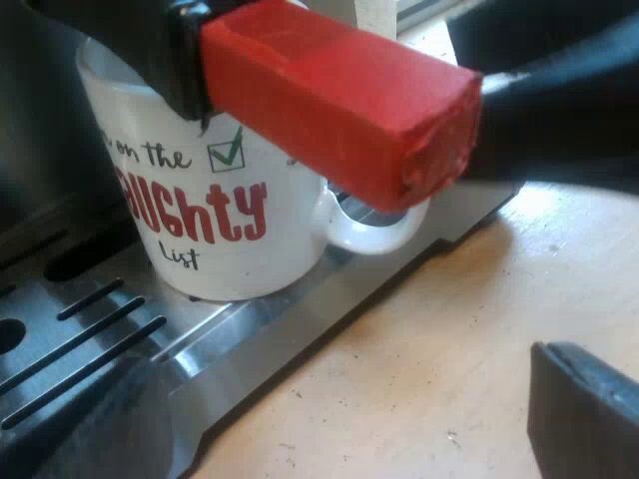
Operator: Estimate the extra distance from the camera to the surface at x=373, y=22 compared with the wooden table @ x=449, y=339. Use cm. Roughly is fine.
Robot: 15
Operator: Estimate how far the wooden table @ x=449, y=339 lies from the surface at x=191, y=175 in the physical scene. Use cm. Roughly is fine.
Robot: 15
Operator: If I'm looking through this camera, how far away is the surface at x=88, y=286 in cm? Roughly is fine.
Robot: 25
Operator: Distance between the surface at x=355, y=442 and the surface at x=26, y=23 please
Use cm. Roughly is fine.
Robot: 21
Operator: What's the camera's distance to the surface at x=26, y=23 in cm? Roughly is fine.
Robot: 23
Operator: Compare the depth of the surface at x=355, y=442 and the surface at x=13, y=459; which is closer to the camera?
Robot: surface at x=13, y=459
